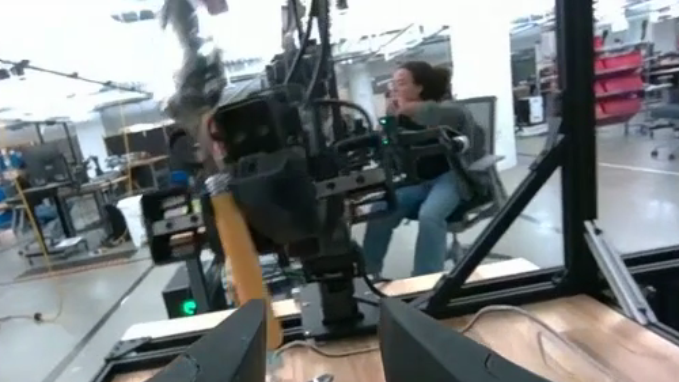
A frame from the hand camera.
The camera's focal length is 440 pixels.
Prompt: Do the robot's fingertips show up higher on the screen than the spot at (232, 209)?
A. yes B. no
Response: B

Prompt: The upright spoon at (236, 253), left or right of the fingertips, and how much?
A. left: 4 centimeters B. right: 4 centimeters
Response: A

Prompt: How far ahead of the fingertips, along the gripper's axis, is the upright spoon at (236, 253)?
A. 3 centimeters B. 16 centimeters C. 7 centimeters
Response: B

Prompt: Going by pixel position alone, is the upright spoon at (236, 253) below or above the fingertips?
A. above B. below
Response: A

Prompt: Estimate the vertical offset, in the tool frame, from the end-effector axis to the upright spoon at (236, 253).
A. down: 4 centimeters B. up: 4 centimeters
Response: A

